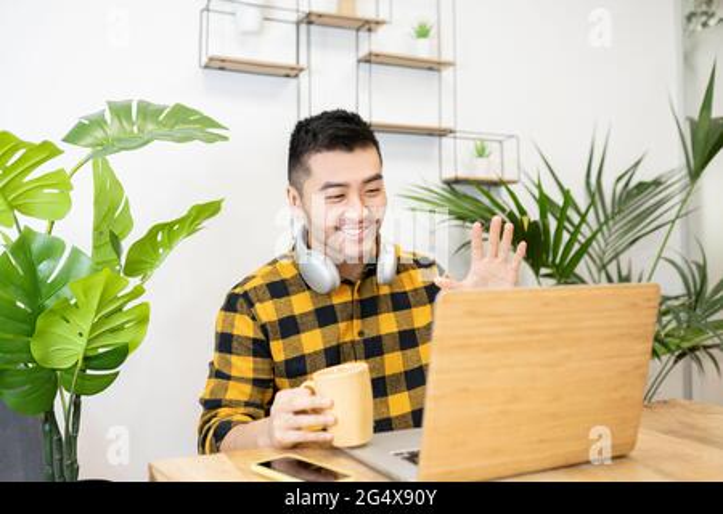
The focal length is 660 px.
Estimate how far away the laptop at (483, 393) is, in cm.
63.9
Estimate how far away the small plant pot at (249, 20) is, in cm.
226.0
